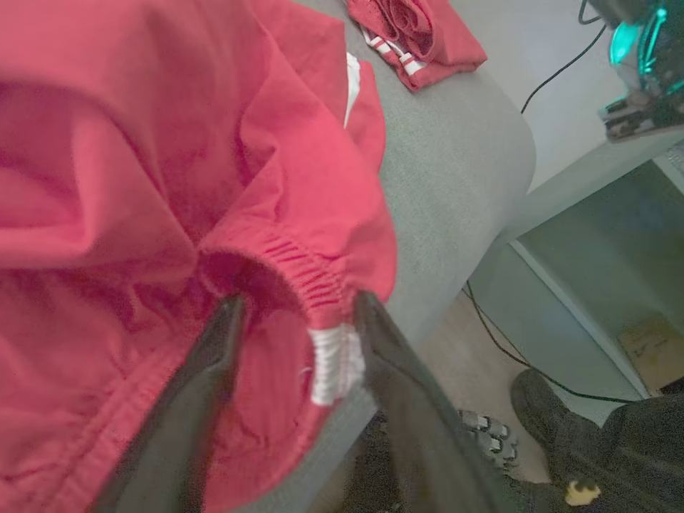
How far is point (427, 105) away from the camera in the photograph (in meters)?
0.35

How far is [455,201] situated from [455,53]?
152 millimetres

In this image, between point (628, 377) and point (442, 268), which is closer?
point (442, 268)

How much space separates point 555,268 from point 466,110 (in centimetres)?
71.4

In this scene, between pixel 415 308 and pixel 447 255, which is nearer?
pixel 415 308

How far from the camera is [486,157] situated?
38.3 cm

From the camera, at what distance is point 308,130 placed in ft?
0.43

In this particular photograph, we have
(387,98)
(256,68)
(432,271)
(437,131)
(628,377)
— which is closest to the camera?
(256,68)

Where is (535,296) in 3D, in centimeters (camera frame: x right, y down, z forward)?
(48.4, 10.1, 93.2)

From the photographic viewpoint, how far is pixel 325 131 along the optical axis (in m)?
0.13

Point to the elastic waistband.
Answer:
(306,270)

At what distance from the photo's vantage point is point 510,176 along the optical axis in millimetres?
405

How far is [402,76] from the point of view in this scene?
1.062 feet

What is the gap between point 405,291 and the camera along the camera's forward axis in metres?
0.24

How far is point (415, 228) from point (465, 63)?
22.9 cm

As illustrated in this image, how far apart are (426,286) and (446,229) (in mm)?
63

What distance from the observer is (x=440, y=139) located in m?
0.34

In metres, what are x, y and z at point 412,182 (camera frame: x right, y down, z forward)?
(0.055, -0.059, 0.288)
